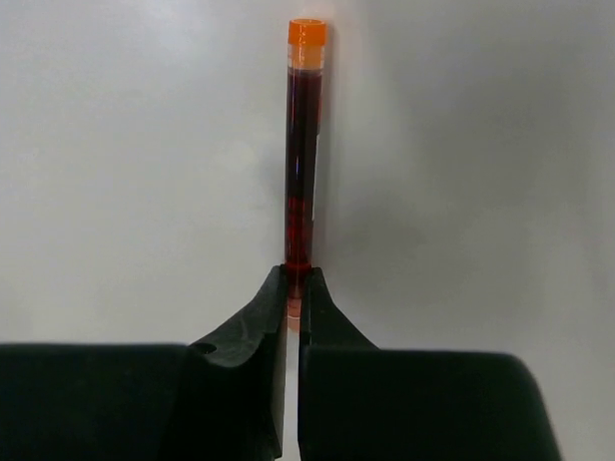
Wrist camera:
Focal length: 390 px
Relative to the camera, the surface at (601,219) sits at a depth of 11.7 centimeters.
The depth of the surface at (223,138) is 12.8 centimeters.
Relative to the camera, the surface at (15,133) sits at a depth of 14.6 centimeters.
